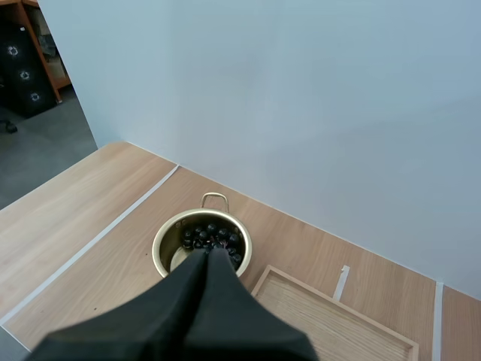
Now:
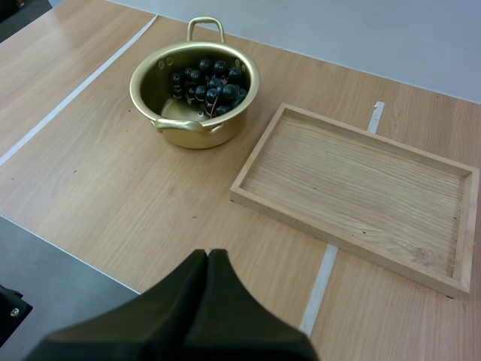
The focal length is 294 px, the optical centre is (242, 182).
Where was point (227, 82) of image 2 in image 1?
[227, 245]
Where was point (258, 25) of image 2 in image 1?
[255, 189]
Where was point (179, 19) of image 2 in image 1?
[195, 171]
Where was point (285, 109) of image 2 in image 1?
[270, 270]
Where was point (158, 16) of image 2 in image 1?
[178, 167]
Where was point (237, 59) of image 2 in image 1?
[236, 228]
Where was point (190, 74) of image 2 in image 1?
[199, 233]
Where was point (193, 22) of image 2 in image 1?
[206, 195]
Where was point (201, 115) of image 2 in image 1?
hidden
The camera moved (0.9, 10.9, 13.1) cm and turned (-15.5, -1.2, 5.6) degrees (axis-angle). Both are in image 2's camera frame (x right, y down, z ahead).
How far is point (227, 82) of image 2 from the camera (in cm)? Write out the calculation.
Match in image 1: (227, 245)
Lens distortion: small
With the camera's turn undone = (227, 245) rotated by (15.5, 1.2, -5.6) degrees = (236, 165)
Parallax in y = 165 - 82 = 83 px
Pixels from centre = 165 - 182 = -17 px
Depth = (focal length × move down - pixels from centre × move ahead) / parallax = (294 × 10.9 - (-17) × 13.1) / 83 = (3204.6 - (-222.7)) / 83 = 3427.3 / 83 = 41.3 cm
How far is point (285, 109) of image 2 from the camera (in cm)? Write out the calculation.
Match in image 1: (270, 270)
Lens distortion: small
With the camera's turn undone = (270, 270) rotated by (15.5, 1.2, -5.6) degrees = (279, 185)
Parallax in y = 185 - 109 = 76 px
Pixels from centre = 185 - 182 = 3 px
Depth = (focal length × move down - pixels from centre × move ahead) / parallax = (294 × 10.9 - 3 × 13.1) / 76 = (3204.6 - 39.3) / 76 = 3165.3 / 76 = 41.6 cm
